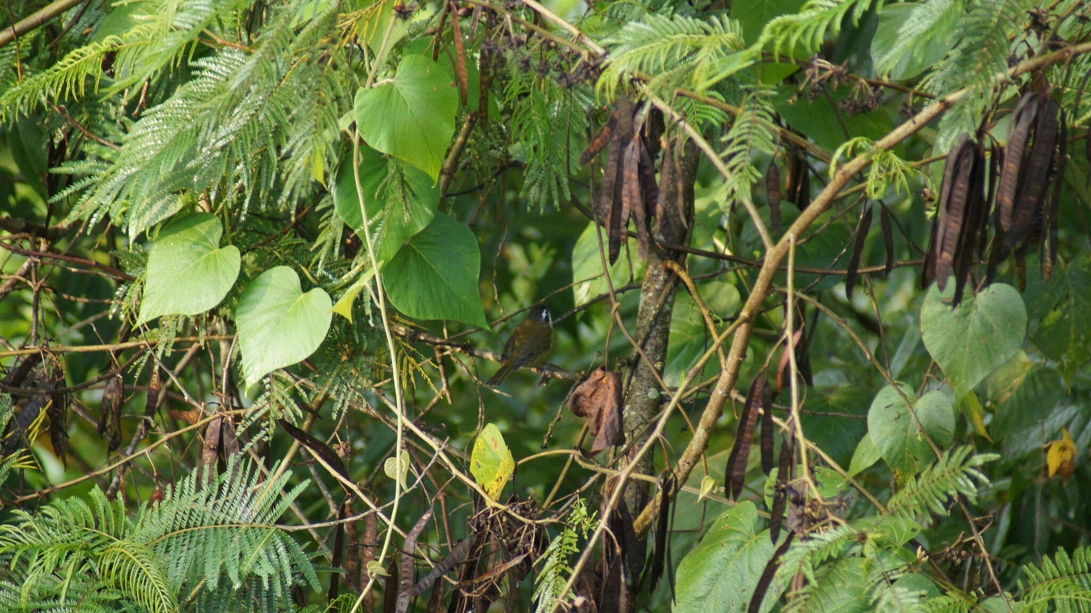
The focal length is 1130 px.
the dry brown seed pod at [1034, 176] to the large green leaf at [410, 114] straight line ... 67.9 cm
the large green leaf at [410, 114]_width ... 11.6 cm
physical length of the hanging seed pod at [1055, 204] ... 17.4 cm
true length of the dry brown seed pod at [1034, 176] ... 14.1 cm
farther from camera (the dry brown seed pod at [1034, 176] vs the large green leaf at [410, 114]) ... The large green leaf
